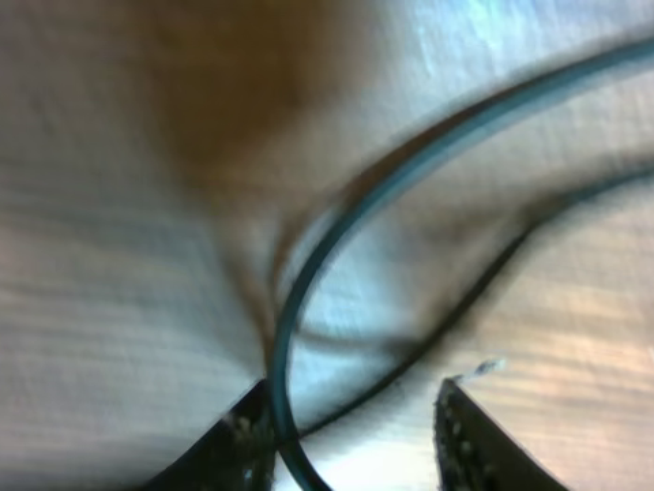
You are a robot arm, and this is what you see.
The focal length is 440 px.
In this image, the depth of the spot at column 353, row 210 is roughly 8 centimeters.
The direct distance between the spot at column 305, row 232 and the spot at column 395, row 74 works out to 3 centimeters.
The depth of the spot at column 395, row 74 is 7 centimeters.
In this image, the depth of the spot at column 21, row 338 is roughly 9 centimeters.
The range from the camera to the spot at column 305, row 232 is 8 centimeters.
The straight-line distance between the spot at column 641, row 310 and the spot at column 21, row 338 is 13 centimeters.
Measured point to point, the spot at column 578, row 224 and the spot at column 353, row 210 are 4 centimeters apart.
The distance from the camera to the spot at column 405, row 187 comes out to 8 centimeters.
